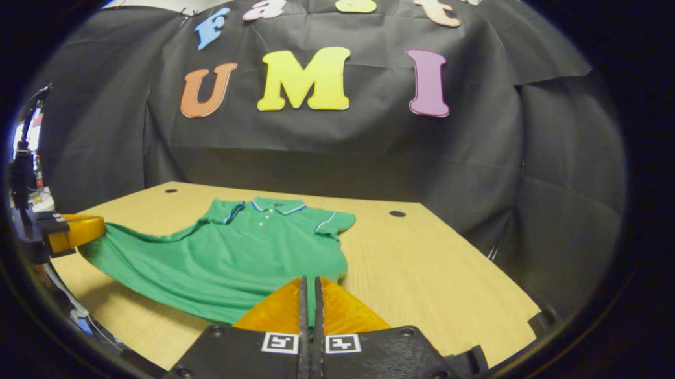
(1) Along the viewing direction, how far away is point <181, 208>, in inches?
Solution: approx. 19.5 in
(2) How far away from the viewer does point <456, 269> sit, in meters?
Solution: approx. 0.332 m
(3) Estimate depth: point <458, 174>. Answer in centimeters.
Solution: approx. 68.6 cm
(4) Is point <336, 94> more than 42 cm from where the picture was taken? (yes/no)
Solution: yes
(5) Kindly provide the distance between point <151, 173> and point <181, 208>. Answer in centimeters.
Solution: approx. 53.7 cm
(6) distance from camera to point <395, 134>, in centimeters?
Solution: approx. 68.0 cm
